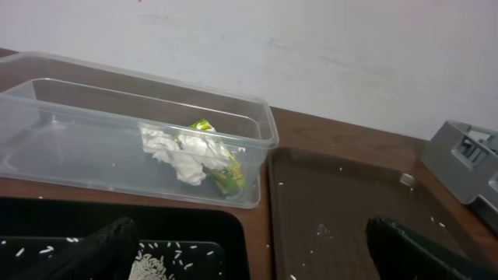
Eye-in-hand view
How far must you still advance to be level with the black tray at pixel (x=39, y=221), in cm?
10.0
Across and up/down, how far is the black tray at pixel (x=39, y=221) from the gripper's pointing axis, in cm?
left 19.2, down 9.4
